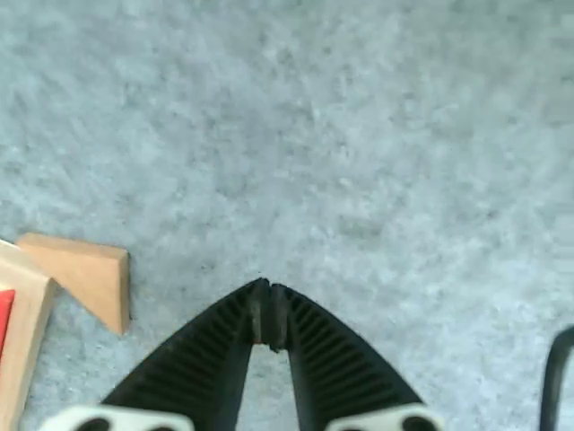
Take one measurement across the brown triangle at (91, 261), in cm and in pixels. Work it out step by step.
Physical span ≈ 2.0 cm
Edge pixels: (67, 290), (106, 245)
Apparent span = sqrt((106 - 67)^2 + (290 - 245)^2) = 60 px
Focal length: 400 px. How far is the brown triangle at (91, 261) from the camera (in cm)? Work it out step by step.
Depth = focal length * physical span / apparent span = 400 * 2.0 / 60 = 13.3 cm
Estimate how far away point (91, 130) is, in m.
0.12
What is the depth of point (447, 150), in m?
0.12
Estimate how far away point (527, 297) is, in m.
0.14
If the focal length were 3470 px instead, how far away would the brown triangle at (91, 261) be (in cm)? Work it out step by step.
Depth = focal length * physical span / apparent span = 3470 * 2.0 / 60 = 115.7 cm
